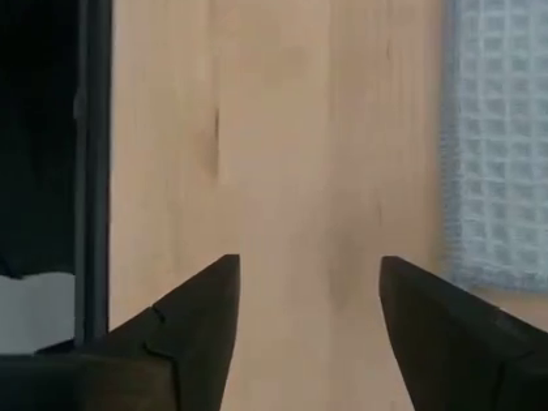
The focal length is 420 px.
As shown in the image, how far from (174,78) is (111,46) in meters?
0.040

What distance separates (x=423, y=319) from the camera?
0.083m

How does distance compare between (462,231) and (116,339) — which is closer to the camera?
(116,339)

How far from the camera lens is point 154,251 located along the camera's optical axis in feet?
0.608

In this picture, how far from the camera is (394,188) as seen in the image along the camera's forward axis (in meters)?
0.148

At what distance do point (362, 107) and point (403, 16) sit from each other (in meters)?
0.034

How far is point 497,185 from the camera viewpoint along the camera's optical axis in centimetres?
13.5

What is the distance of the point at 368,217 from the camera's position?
15.1cm

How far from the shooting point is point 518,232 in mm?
133

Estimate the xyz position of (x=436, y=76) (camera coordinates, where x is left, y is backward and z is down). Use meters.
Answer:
(-0.055, -0.143, -0.044)

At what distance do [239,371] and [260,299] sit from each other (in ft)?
0.100

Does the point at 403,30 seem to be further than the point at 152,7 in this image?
No

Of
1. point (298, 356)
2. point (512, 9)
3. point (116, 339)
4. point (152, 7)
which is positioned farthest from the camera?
point (152, 7)

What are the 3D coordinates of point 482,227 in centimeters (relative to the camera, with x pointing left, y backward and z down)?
(-6.8, -13.7, 0.7)

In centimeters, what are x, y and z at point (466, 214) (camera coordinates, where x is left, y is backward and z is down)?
(-6.3, -13.9, 0.3)

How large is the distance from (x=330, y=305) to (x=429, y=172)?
2.32 inches

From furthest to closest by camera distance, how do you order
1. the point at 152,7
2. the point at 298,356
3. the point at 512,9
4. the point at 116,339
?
the point at 152,7 > the point at 298,356 > the point at 512,9 > the point at 116,339

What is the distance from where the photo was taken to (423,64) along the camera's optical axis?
145 millimetres

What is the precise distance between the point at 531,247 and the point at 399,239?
1.58 inches

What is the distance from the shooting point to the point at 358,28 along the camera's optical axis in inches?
6.03

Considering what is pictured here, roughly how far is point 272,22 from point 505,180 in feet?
0.338

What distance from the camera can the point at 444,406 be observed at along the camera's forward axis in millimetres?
77

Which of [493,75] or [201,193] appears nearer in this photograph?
[493,75]
